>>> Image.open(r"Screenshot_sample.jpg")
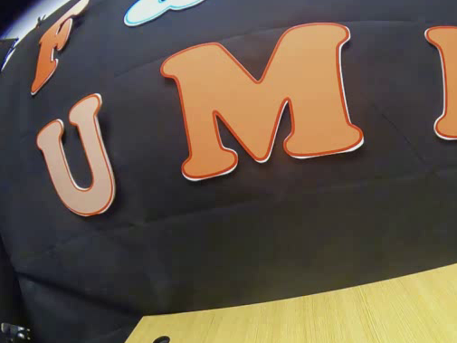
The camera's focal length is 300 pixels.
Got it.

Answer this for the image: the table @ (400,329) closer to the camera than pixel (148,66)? Yes
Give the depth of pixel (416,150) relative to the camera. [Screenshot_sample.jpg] 49.3 cm
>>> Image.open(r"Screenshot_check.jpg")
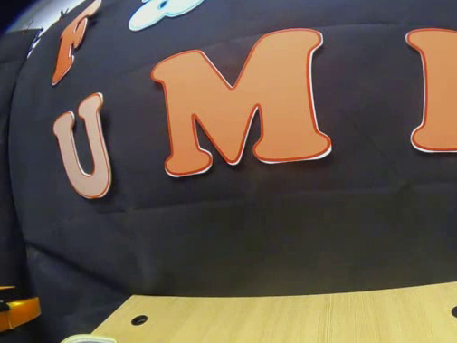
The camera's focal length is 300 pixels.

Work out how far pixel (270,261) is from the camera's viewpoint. 64.5 cm
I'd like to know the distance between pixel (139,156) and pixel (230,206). 26.5 cm
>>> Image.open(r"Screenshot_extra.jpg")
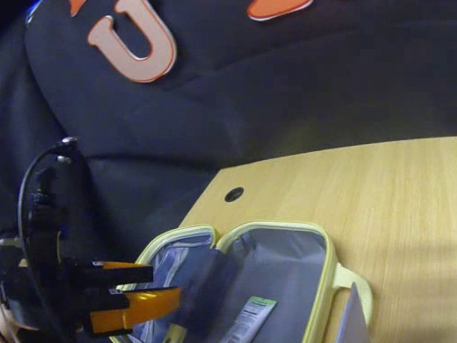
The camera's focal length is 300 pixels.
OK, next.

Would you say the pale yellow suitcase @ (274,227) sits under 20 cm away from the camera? No
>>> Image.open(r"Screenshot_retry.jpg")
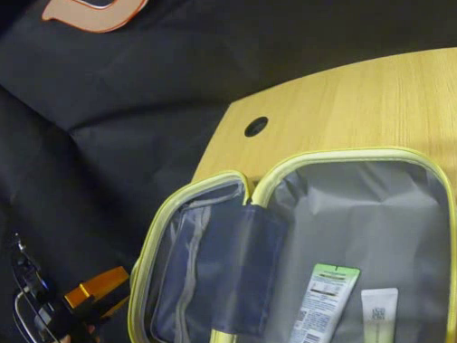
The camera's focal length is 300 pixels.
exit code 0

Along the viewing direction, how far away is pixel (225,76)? 59.5 cm
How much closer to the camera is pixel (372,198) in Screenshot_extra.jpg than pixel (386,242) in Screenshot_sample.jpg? 8.7 cm
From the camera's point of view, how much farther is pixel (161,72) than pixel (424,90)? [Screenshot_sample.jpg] 10.4 cm
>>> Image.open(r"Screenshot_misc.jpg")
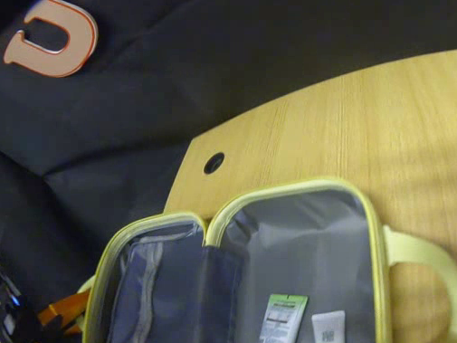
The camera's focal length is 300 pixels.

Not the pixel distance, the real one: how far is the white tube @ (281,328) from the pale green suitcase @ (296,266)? 8.3 cm
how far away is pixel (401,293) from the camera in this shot 21.8 cm
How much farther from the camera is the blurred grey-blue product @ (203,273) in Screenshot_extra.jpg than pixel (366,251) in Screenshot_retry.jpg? 18.0 cm
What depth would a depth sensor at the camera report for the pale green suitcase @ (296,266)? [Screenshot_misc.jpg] 31.1 cm
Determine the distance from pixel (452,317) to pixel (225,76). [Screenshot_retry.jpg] 59.9 cm
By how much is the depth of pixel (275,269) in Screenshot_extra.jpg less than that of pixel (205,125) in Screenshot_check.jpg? 16.0 cm
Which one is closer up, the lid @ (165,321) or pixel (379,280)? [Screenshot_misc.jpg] Pixel (379,280)
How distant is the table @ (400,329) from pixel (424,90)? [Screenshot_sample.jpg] 54.5 cm
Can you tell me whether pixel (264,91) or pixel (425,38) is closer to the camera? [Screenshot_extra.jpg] Pixel (425,38)
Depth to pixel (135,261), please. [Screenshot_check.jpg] 79.7 cm
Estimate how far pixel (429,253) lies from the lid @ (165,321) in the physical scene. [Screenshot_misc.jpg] 37.1 cm
